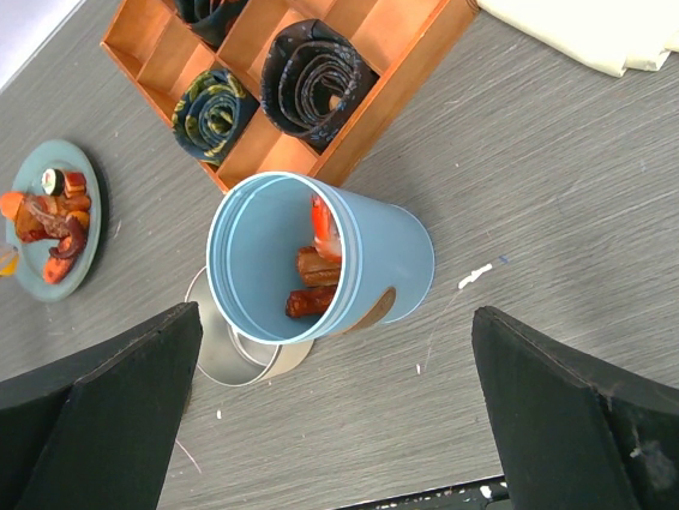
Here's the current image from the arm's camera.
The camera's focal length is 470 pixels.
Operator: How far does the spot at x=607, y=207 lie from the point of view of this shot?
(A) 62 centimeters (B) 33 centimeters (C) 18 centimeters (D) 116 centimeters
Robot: B
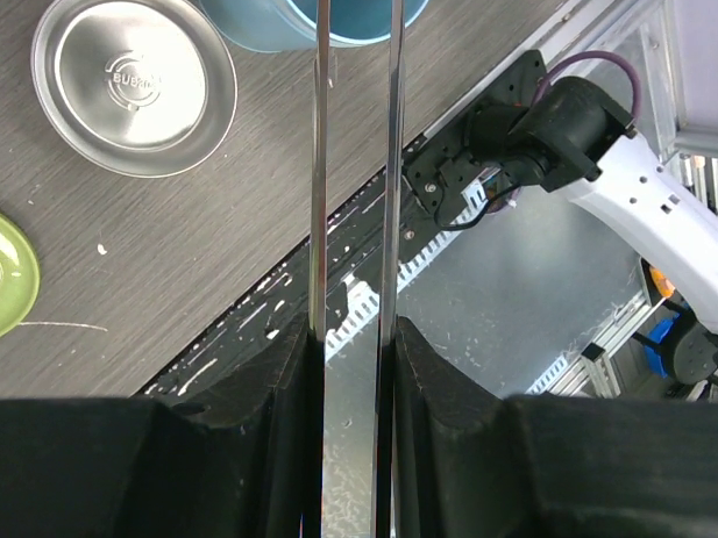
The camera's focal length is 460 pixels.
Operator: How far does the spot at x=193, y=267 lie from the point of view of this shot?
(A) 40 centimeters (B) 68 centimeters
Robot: A
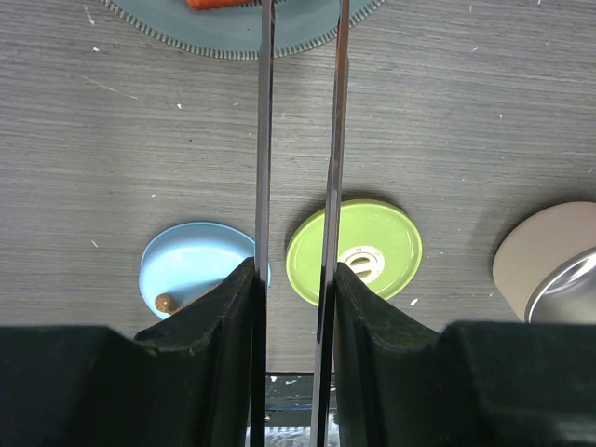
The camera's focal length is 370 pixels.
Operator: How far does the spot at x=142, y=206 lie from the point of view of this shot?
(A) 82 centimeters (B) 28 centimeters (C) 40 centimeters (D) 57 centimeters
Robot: B
